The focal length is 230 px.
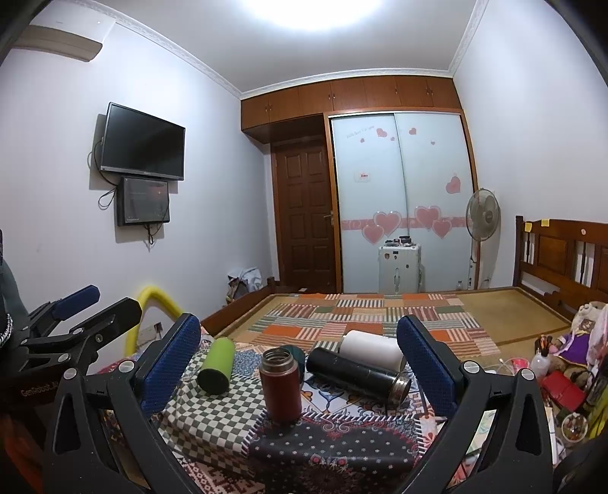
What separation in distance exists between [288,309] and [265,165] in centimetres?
238.8

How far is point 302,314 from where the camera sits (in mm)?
1297

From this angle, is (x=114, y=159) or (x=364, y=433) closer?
(x=364, y=433)

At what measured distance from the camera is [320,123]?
8.034ft

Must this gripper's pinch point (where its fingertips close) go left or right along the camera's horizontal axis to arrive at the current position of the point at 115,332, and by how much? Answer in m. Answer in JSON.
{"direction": "left", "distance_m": 0.101}

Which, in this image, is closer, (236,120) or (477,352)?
(477,352)

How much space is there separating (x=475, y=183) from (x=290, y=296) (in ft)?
7.007

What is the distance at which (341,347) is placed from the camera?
45.8 cm

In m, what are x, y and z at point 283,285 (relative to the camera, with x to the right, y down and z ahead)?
(-0.195, 0.465, 3.273)

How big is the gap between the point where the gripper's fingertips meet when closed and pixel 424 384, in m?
0.077

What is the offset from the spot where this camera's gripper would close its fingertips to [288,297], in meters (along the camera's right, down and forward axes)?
(-0.062, 0.284, 1.513)

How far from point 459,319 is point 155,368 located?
4.193 ft

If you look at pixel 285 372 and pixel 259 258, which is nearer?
pixel 285 372

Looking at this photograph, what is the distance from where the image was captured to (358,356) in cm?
42.4

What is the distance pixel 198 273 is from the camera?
1.840 metres

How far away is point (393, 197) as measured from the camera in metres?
2.163

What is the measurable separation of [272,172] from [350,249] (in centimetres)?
159.5

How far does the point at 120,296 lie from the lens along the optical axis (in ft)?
3.588

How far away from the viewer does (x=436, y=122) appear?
186.6cm

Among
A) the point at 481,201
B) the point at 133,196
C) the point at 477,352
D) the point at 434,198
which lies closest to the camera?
the point at 477,352

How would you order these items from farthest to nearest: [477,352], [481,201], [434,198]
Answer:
[434,198]
[481,201]
[477,352]

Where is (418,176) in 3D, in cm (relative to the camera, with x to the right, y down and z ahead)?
(120.6, -74.8, 203.8)

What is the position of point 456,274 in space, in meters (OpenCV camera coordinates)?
(1.633, 0.236, 2.009)

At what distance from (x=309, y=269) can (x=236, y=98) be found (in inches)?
95.47

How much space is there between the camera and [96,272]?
0.945 m

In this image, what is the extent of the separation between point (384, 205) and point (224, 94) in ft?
7.002

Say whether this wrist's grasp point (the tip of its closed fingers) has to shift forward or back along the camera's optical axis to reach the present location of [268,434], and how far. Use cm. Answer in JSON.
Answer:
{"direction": "forward", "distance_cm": 15.6}
